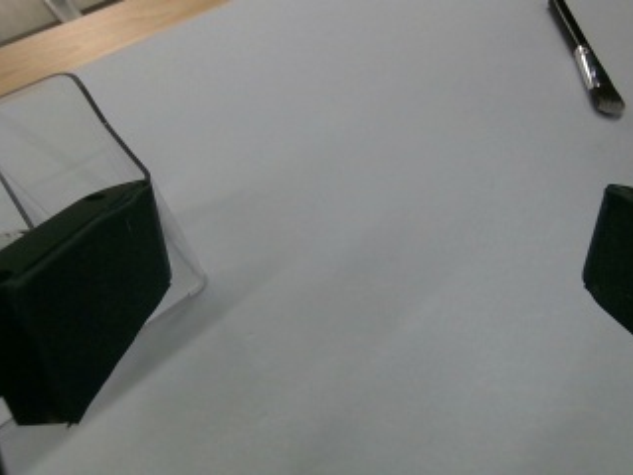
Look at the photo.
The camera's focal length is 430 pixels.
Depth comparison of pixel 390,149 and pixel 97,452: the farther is pixel 390,149.
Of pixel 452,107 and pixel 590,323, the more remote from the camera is pixel 452,107.
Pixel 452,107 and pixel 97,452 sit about 289 millimetres from each other.
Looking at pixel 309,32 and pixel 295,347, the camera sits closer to pixel 295,347.
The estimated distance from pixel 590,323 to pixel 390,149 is 156 millimetres.
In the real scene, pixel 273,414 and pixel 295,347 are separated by 33 millimetres, point to point.
